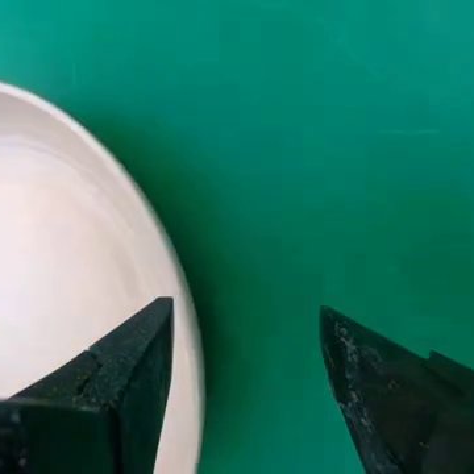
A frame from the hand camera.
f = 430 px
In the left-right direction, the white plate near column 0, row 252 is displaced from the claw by 0.094m to the left.
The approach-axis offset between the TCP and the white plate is 0.069m.
